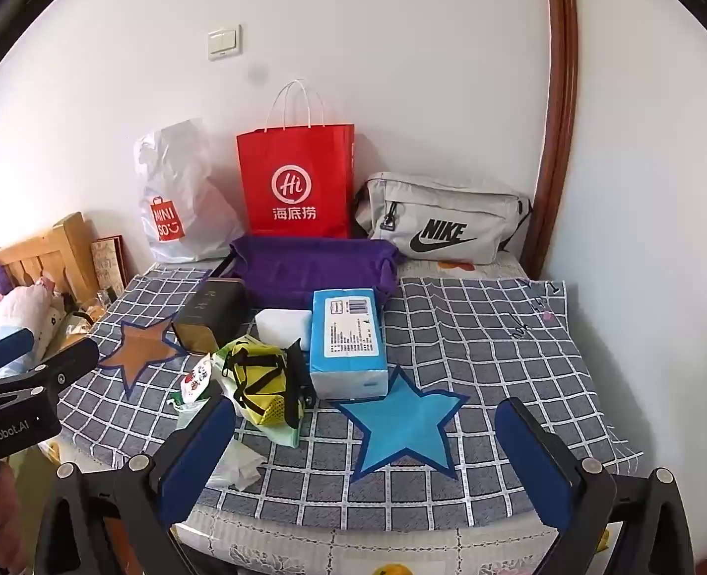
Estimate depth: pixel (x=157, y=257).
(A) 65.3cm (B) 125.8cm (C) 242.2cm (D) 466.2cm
(A)

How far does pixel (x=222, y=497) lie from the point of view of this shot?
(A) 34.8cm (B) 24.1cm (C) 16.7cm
(B)

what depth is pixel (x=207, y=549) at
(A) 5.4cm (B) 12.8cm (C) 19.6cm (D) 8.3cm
(C)

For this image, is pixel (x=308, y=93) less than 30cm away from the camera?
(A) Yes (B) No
(B)

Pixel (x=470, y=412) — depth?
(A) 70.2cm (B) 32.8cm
(B)

